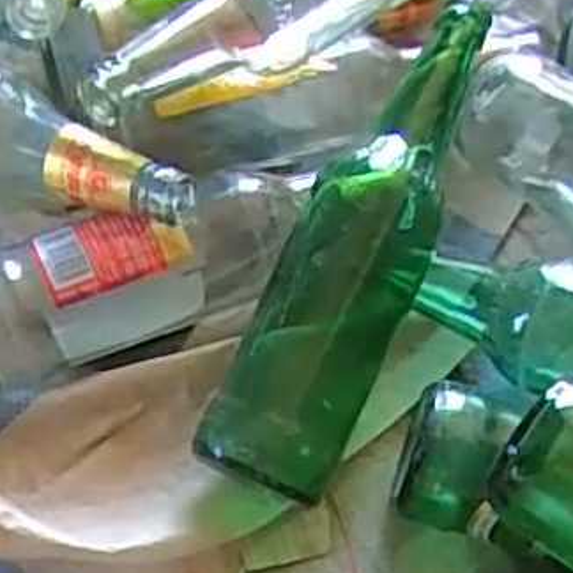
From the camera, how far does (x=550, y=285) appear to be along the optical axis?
1.594 feet

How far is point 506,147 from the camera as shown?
24.17 inches

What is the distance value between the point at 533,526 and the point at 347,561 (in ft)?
0.38

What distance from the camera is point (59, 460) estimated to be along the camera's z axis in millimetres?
508

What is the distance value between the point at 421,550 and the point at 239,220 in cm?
19.1

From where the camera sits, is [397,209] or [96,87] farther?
[397,209]

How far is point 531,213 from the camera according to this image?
1.985 feet

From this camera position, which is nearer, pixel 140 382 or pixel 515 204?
pixel 140 382

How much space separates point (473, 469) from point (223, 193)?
0.19 metres

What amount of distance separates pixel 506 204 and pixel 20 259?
0.915ft

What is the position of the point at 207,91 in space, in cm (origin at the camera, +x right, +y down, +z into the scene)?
(-4.0, -10.0, 54.2)

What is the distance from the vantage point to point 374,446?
0.52 meters

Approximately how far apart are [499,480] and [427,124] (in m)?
0.23

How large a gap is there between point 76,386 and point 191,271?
102 mm

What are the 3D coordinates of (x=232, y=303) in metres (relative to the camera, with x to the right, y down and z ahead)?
(-0.029, 0.009, 0.551)

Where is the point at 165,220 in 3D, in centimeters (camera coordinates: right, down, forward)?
(-5.9, -3.1, 50.2)

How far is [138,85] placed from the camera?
499 millimetres

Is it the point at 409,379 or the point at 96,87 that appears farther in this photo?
the point at 409,379

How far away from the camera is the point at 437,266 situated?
21.29 inches

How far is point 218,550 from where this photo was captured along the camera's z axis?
0.48m

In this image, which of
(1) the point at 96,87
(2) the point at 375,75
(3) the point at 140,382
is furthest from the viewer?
(2) the point at 375,75

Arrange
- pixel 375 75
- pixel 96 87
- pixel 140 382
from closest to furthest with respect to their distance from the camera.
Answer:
pixel 96 87 → pixel 140 382 → pixel 375 75

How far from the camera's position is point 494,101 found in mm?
600
